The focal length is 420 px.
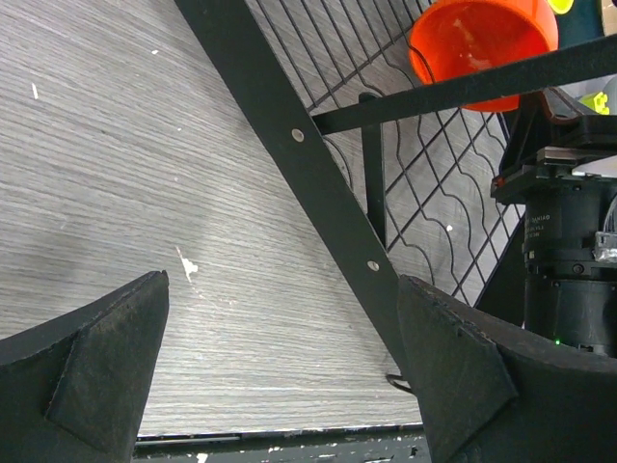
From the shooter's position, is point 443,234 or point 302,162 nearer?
point 302,162

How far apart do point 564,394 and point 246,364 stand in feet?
0.769

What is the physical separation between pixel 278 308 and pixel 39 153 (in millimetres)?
172

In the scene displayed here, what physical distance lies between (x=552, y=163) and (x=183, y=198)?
0.217 m

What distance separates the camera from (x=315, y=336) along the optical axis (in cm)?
31.3

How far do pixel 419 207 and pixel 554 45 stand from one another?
16.0 cm

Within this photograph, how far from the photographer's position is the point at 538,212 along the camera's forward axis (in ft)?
0.877

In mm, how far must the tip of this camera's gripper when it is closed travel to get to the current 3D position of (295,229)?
153

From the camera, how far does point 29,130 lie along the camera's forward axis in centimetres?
19.6

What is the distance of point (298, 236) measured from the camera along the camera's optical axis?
0.303 metres

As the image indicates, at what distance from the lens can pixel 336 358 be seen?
326 mm

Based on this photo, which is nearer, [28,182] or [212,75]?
[28,182]

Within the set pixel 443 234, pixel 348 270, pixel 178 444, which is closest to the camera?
pixel 178 444

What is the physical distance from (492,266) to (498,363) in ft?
1.423

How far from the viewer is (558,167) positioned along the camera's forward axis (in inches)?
9.74

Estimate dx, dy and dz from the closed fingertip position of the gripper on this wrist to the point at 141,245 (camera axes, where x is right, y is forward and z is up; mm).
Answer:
(-85, 82, 11)

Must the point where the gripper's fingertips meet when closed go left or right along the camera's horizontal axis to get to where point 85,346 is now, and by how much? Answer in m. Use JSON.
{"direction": "left", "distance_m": 0.038}

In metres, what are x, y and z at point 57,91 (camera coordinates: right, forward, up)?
(-0.128, 0.204, 0.071)

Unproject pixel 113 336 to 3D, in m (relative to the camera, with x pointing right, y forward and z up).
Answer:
(-0.048, 0.100, -0.026)

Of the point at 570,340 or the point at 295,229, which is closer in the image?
the point at 570,340

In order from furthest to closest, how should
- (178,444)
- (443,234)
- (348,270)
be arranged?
(443,234) → (348,270) → (178,444)

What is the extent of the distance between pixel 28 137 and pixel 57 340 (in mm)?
159

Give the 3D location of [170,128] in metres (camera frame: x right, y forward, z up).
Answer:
(-0.082, 0.242, 0.061)

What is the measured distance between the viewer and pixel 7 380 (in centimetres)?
6.2

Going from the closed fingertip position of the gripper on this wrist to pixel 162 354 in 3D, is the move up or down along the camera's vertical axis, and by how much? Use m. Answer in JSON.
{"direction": "down", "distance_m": 0.053}

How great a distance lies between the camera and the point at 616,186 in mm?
251

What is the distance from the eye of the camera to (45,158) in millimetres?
201
